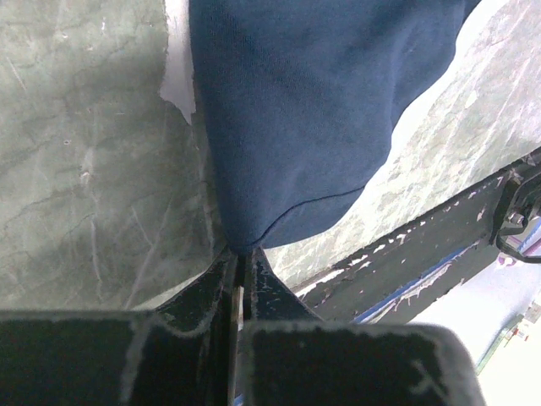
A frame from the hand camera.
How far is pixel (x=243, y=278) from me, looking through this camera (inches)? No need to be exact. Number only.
4
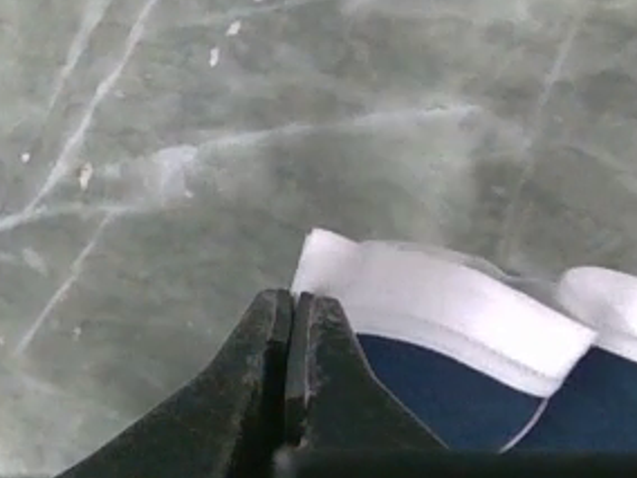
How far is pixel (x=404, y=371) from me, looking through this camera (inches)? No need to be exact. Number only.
9
